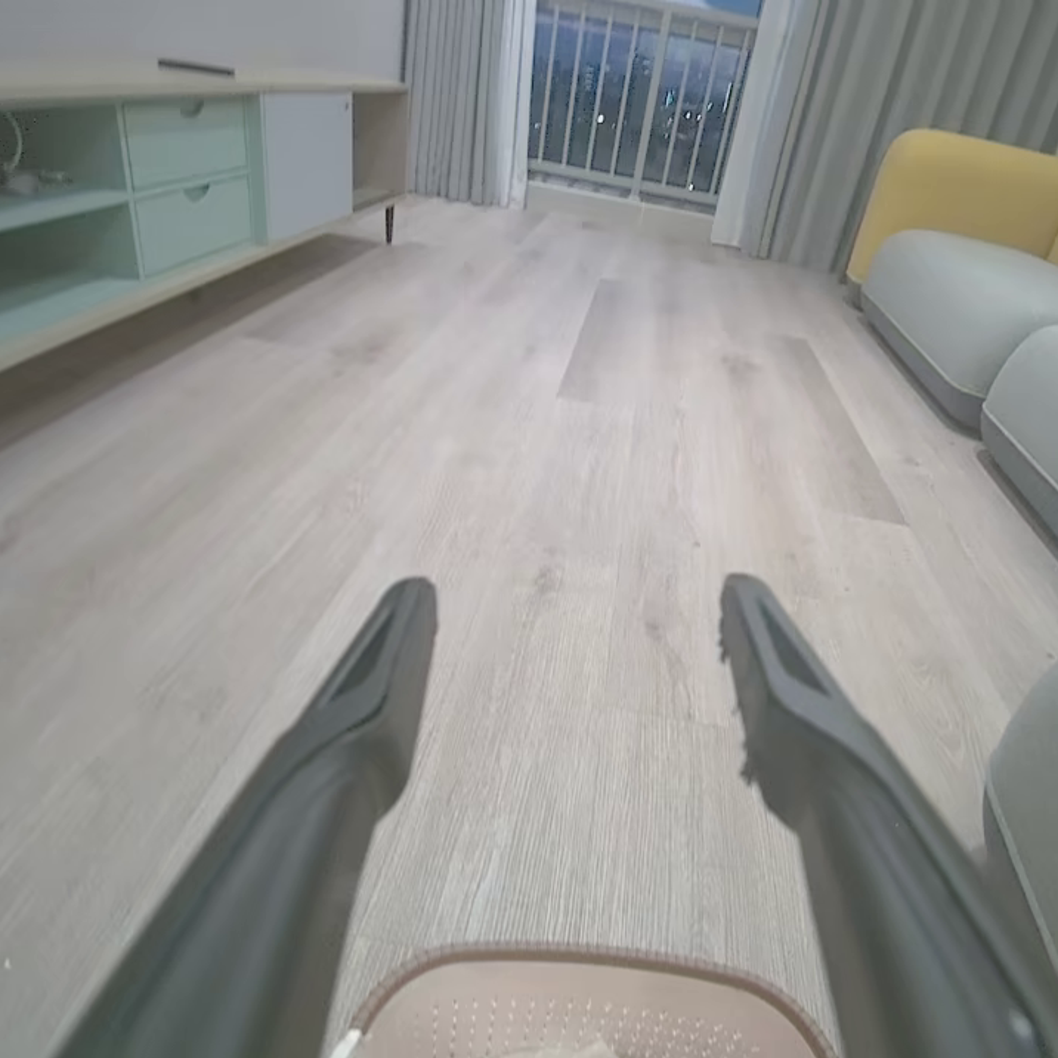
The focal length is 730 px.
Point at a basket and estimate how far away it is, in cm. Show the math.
Position in the image: (497, 1002)
Endpoints: (362, 1004), (794, 1004)
Size in the image = 794 - 362 = 432 px
Physical size ~ 26.4 cm
Distance from the camera = focal length * physical size / size in the image = 730 * 26.4 / 432 = 44.6 cm
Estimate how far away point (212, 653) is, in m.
0.818
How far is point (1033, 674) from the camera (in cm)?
103.7
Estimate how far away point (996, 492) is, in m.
1.573
